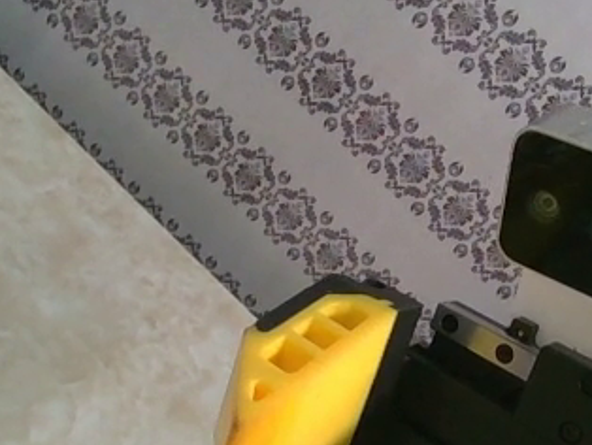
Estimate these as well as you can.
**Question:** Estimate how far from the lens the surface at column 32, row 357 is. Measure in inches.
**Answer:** 21.5 in

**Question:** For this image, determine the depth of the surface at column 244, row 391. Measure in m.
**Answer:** 0.172 m

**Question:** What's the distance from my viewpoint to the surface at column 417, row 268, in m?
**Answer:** 0.742 m

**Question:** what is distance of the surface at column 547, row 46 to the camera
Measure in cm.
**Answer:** 64.2 cm

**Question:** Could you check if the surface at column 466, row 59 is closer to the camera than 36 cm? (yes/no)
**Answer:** No

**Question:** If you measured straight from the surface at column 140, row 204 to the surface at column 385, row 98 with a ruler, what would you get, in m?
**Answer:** 0.265 m

